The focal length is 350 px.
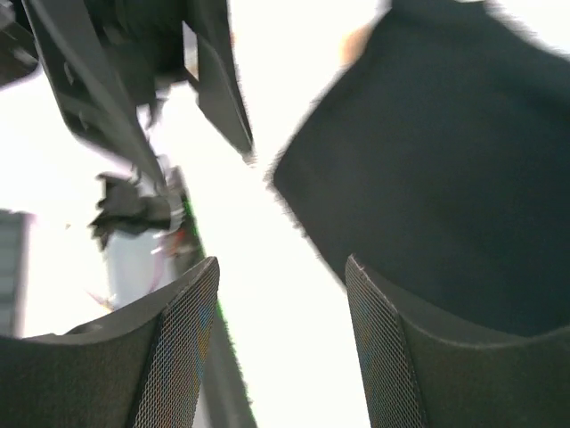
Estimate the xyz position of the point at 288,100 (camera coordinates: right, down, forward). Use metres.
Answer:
(0.003, -0.133, 0.395)

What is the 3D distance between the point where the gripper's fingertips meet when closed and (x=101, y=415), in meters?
0.096

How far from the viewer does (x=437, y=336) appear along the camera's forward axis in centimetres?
6.7

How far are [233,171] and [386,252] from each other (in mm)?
265

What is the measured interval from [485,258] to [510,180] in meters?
0.050

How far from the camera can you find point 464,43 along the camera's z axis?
241mm

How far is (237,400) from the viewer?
0.426 meters

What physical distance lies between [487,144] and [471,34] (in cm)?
8.0

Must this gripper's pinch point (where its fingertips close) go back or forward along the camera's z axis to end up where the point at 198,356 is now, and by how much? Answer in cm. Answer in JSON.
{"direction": "back", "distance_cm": 3.8}

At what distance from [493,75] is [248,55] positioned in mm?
336

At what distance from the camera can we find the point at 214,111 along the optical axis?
227 mm

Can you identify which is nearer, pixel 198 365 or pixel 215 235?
pixel 198 365

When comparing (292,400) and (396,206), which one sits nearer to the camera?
(396,206)

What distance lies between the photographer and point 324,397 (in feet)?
1.040

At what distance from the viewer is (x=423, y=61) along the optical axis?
26.5 cm

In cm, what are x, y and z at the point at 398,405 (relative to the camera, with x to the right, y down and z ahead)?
(2.6, 4.3, 8.0)

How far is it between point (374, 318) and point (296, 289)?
0.859ft

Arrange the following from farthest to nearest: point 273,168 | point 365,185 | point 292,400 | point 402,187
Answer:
point 273,168, point 292,400, point 365,185, point 402,187

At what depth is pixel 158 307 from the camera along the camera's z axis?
0.090 m

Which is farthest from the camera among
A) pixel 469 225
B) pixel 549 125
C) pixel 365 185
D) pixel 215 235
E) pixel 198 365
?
pixel 215 235

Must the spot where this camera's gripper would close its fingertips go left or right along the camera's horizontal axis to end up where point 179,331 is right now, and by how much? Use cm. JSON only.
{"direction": "left", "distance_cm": 2.7}

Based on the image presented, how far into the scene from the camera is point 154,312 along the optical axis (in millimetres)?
86

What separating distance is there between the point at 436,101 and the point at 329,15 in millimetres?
169

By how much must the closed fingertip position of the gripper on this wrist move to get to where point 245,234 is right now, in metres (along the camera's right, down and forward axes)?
(-0.049, 0.001, 0.292)

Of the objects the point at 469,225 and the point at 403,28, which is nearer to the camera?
the point at 469,225

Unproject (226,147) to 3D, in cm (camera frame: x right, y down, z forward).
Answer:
(-8.3, -10.0, 49.8)

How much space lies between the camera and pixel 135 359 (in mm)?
67
